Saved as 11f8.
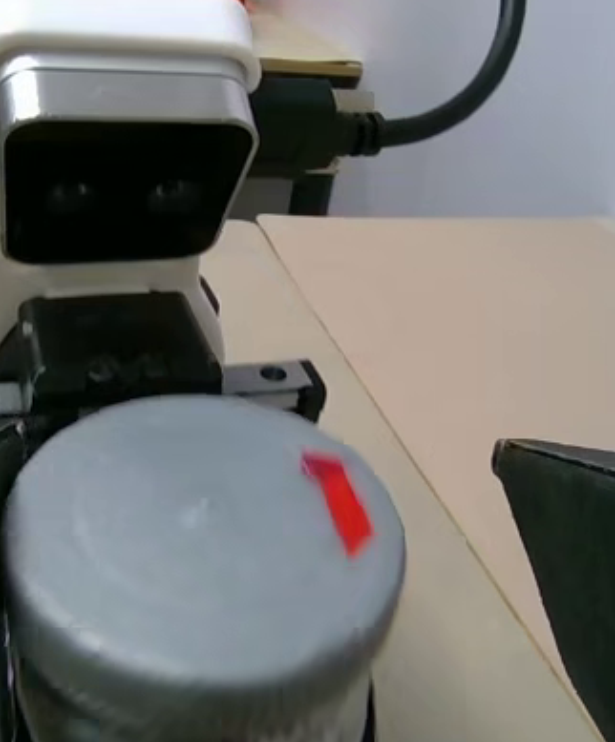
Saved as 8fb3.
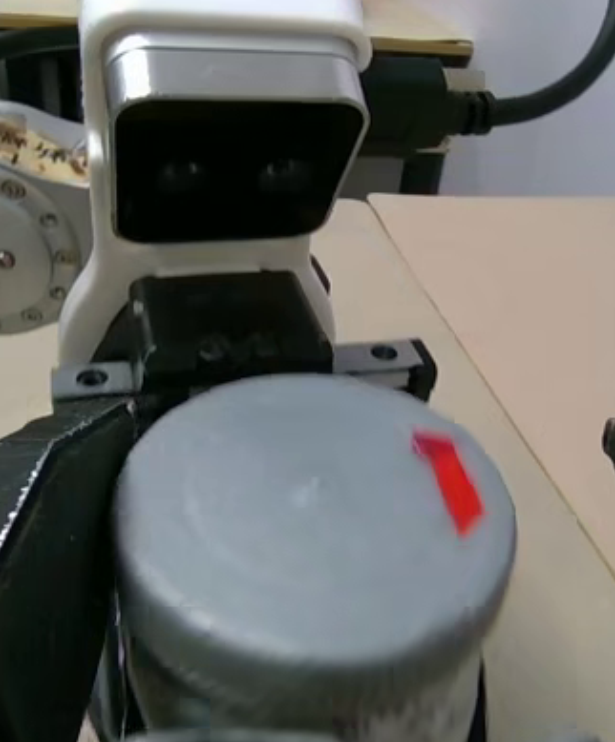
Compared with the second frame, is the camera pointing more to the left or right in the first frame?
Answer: right
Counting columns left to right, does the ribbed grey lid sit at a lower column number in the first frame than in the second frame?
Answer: yes
